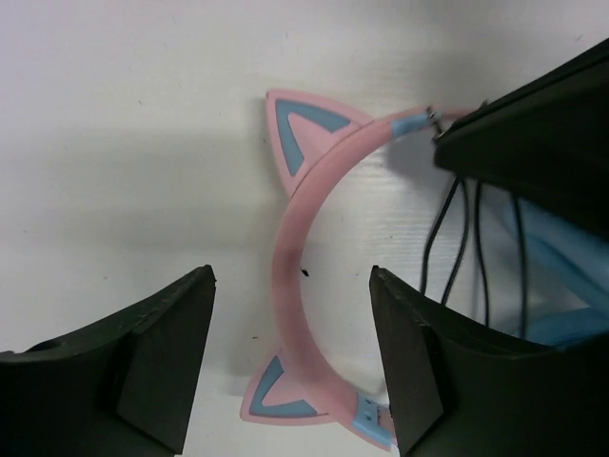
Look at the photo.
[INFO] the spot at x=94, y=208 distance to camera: 208 millimeters.
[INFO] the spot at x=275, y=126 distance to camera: 179 millimeters.
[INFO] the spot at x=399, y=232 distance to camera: 208 millimeters.
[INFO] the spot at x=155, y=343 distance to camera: 92 millimeters.
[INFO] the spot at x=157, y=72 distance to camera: 197 millimeters.
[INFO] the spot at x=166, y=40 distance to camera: 194 millimeters.
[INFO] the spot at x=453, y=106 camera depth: 197 millimeters.
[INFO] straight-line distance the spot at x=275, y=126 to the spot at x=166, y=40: 78 millimeters.
